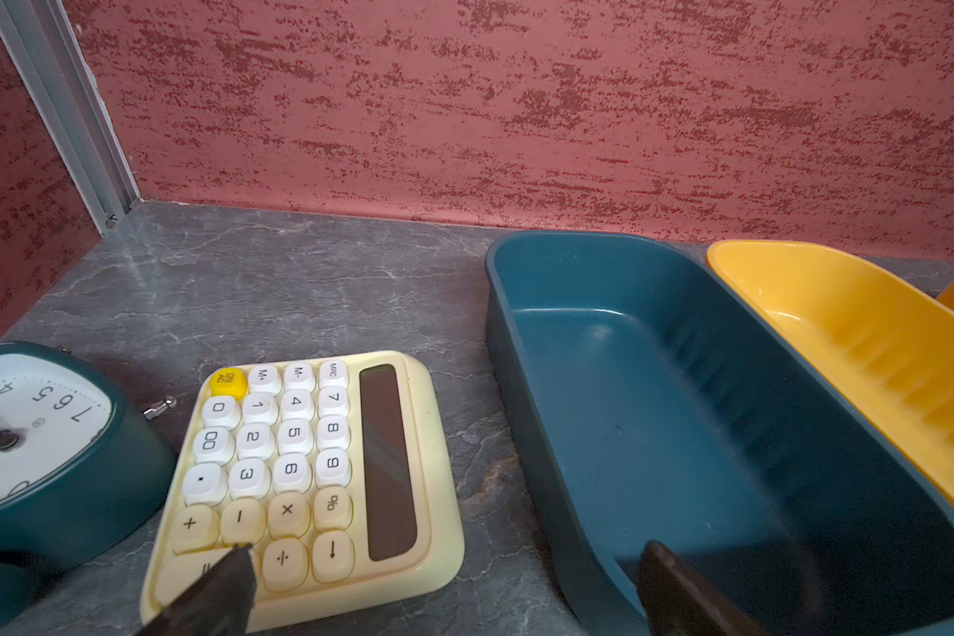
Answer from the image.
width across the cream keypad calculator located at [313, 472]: 125 mm.
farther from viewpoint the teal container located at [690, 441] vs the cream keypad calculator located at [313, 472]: The teal container.
